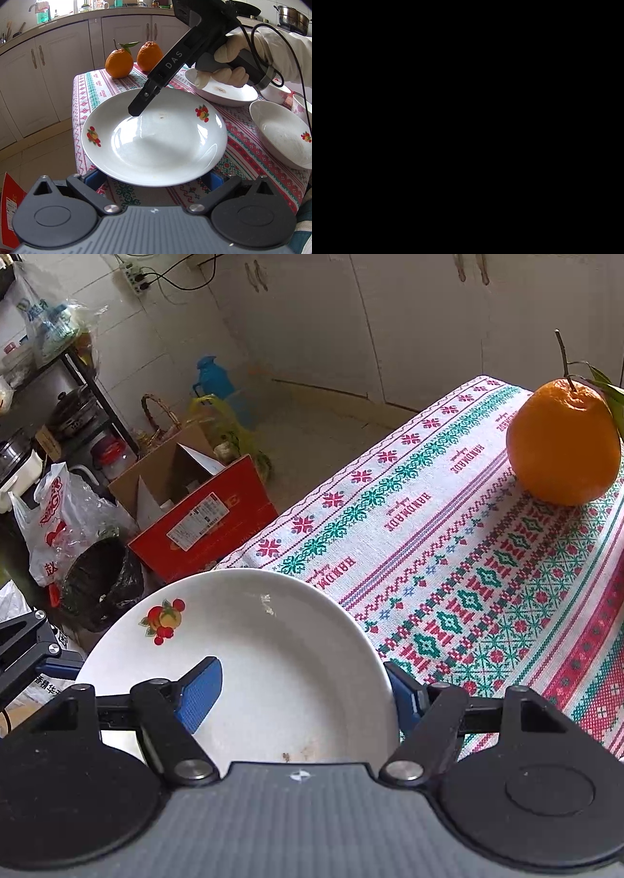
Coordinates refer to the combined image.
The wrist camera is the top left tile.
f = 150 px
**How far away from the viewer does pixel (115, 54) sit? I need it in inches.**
About 12.9in.

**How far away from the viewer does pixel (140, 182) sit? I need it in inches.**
About 4.5in.

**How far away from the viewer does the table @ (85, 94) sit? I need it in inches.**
About 11.9in.

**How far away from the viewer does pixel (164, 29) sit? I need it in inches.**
About 37.6in.

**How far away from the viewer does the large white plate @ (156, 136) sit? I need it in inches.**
About 7.4in.

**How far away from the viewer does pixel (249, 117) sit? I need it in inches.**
About 9.6in.

